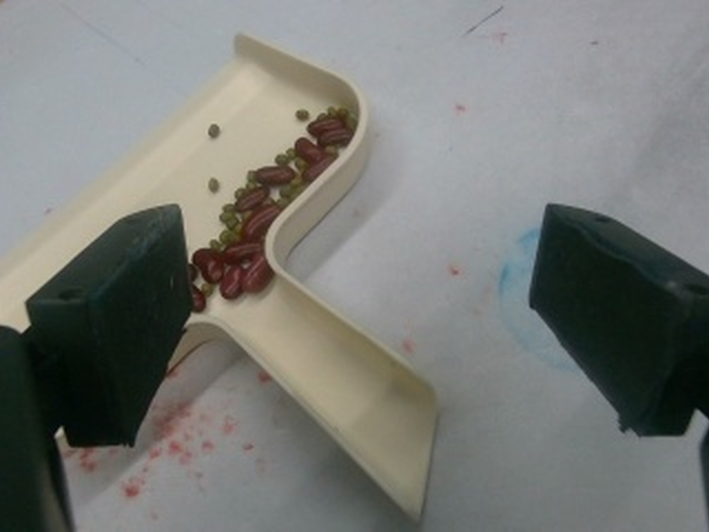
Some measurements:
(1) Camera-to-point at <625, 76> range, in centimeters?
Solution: Around 18.0 centimetres.
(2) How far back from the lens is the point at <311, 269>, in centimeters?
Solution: Looks like 16.4 centimetres.
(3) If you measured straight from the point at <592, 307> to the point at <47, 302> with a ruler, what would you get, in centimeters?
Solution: Around 9.0 centimetres, point to point.
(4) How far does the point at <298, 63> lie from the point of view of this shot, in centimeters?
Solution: Approximately 20.1 centimetres.
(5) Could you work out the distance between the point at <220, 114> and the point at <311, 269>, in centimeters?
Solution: They're about 9.4 centimetres apart.
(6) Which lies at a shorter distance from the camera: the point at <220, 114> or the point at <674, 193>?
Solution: Should be the point at <674, 193>.
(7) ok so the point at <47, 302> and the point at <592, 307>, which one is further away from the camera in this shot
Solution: Looks like the point at <592, 307>.
